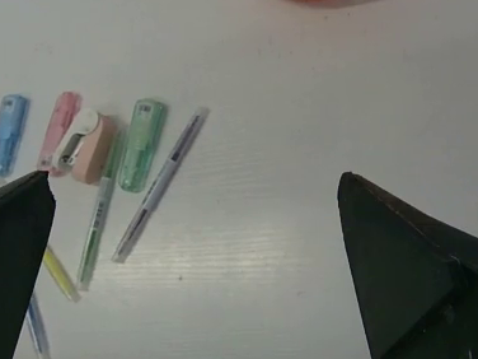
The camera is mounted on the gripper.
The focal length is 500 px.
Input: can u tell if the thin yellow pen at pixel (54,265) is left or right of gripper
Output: Left.
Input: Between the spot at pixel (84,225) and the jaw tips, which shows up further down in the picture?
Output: The spot at pixel (84,225).
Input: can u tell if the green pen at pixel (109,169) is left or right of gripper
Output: Left.
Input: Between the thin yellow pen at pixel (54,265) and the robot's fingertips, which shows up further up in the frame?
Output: The robot's fingertips.
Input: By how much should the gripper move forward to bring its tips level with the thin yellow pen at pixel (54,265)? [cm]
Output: 10.7 cm.
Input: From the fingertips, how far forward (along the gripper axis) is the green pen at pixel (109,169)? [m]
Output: 0.177 m.
